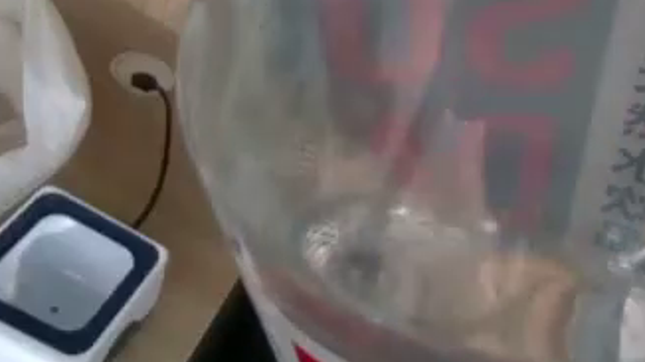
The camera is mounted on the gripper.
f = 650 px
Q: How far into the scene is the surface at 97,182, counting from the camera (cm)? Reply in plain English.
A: The camera depth at the surface at 97,182 is 54.3 centimetres.
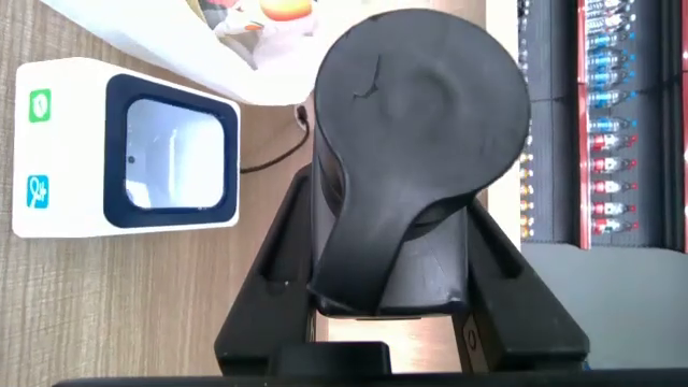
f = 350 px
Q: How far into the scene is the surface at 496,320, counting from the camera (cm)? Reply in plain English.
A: The camera depth at the surface at 496,320 is 7.3 centimetres.
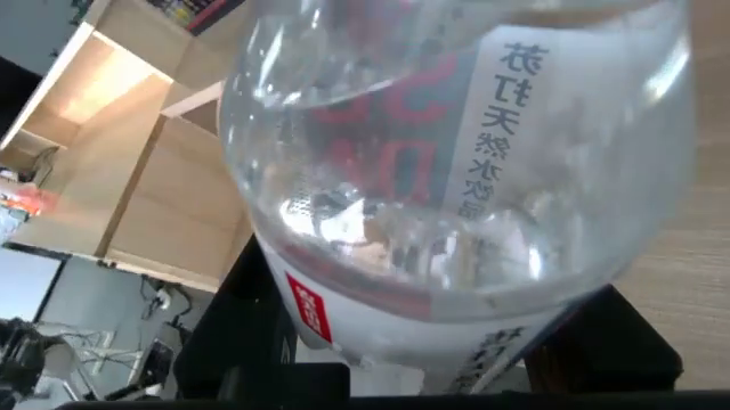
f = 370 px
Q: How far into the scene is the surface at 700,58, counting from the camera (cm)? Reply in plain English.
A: The camera depth at the surface at 700,58 is 40.9 centimetres.
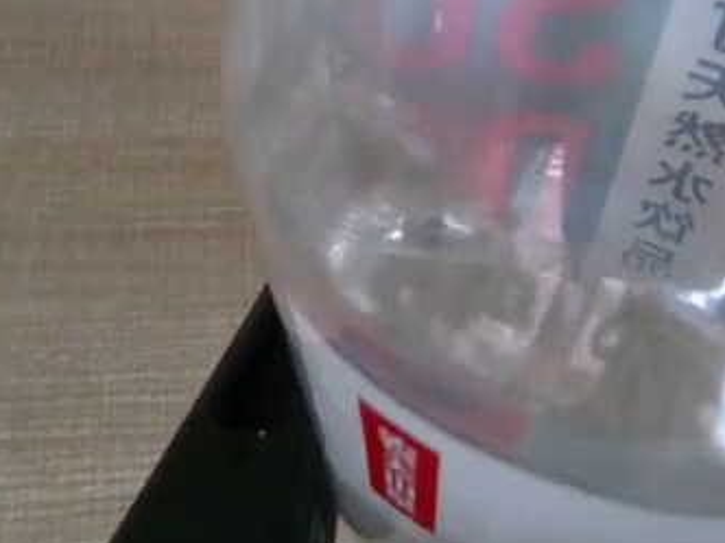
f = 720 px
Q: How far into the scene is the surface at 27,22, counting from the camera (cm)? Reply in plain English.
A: The camera depth at the surface at 27,22 is 23.6 centimetres.
